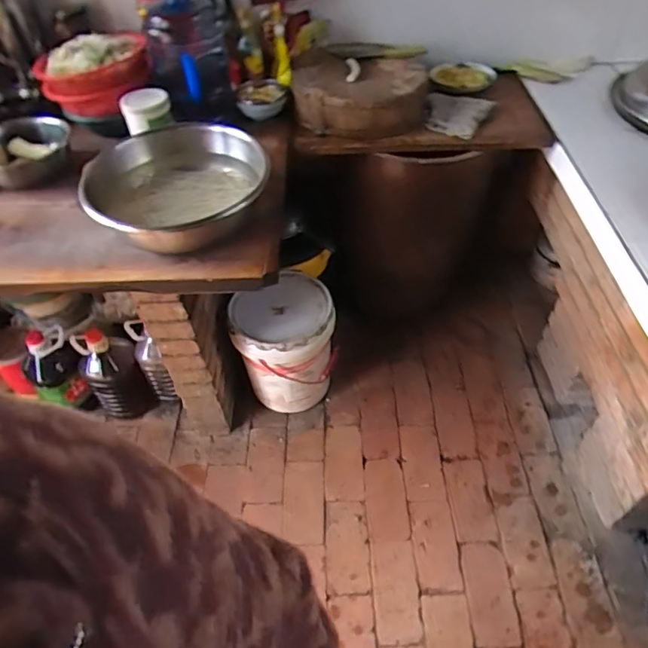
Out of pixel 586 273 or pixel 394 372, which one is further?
pixel 394 372

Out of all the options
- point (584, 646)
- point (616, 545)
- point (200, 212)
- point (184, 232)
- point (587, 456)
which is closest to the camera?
point (184, 232)

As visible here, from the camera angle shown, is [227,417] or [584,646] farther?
[227,417]

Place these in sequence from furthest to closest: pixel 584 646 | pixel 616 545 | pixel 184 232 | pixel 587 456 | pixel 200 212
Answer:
pixel 587 456, pixel 616 545, pixel 584 646, pixel 200 212, pixel 184 232

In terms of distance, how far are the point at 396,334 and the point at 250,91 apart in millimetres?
819

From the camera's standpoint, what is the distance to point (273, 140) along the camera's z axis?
1297 mm

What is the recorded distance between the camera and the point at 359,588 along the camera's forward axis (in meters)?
1.226

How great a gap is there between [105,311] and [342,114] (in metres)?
0.863

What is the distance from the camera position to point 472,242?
1.382m

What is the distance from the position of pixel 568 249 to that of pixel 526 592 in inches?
33.43

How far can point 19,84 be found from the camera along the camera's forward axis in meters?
1.359

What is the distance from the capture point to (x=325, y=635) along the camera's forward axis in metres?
0.364

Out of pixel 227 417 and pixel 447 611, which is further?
pixel 227 417

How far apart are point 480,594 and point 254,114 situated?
1276 millimetres

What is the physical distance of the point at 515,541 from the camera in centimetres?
126.7

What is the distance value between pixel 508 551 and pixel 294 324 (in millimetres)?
765

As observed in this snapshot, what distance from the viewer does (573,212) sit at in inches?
50.37

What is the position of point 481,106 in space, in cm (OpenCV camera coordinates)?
(39.5, -54.6, 129.3)

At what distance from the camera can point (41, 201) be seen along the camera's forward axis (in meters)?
1.167

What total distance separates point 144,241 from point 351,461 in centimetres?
82.6

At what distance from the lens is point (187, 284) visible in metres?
0.988

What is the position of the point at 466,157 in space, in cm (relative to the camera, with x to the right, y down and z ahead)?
(34.8, -40.7, 126.0)

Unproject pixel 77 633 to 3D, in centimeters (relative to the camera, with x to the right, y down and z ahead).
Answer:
(-7.1, 8.9, 14.8)
